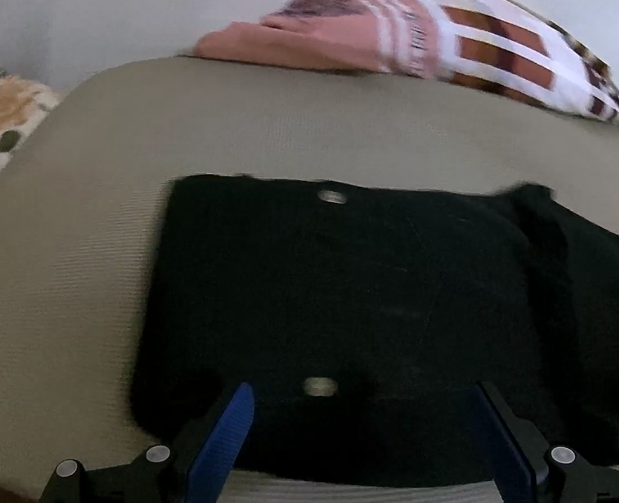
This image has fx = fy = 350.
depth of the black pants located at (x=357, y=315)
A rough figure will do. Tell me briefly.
I'd say 177 millimeters.

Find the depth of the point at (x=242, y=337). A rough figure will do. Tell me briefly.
Maybe 163 millimeters.

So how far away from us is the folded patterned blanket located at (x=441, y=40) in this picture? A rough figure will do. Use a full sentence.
The camera is 362 millimeters from the folded patterned blanket located at (x=441, y=40).

